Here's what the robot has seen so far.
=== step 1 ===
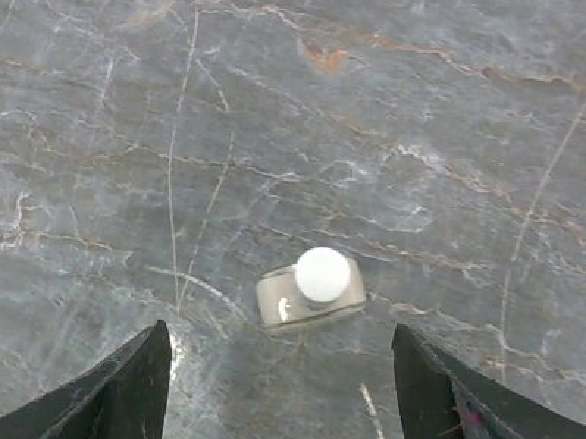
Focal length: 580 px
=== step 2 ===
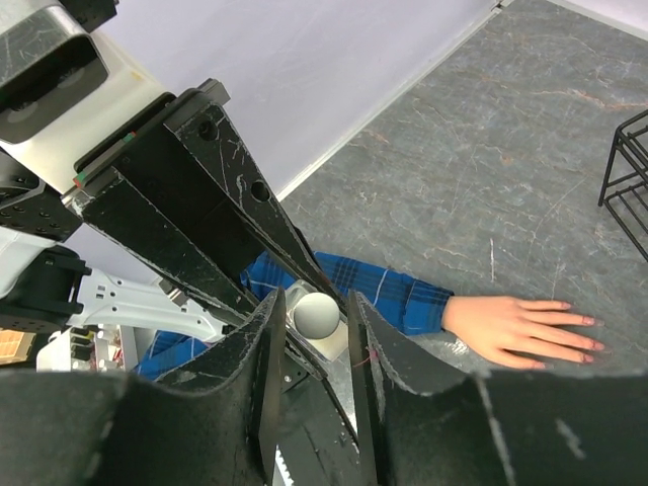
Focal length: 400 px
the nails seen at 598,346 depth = 47.1 cm.
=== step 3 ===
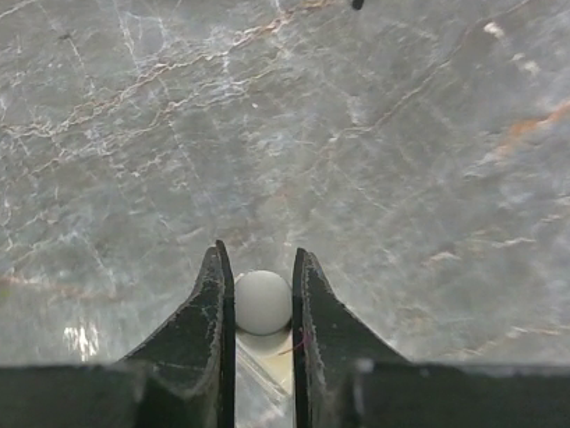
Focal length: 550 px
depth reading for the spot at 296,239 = 23.4 cm.
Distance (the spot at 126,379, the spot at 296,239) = 20.0 cm.
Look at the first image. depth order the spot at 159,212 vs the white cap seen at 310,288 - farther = The spot at 159,212.
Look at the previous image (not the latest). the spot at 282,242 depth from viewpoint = 17.5 cm.
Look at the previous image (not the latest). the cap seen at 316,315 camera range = 14.0 cm.
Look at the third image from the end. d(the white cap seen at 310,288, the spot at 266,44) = 13.2 cm.
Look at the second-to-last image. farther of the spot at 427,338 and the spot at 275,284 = The spot at 275,284.
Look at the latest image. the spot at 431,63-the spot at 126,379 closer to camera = The spot at 126,379.
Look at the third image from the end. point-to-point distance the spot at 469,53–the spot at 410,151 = 5.3 cm.
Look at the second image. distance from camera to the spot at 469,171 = 65.2 cm.
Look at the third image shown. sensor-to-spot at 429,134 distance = 24.2 cm.
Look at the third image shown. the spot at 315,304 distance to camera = 10.5 cm.
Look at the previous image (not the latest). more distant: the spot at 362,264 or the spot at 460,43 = The spot at 460,43.
